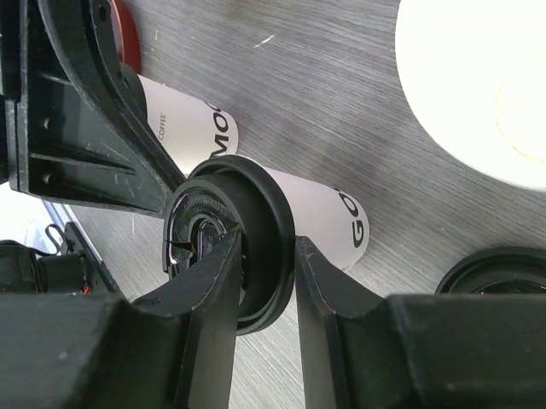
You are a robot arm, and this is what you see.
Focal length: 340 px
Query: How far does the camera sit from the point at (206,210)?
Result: Close to 15.5 centimeters.
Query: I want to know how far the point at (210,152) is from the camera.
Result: I'd say 29.2 centimeters.
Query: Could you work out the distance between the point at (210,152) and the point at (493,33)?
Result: Around 21.5 centimeters, point to point.
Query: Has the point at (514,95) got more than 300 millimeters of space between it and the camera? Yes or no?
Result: no
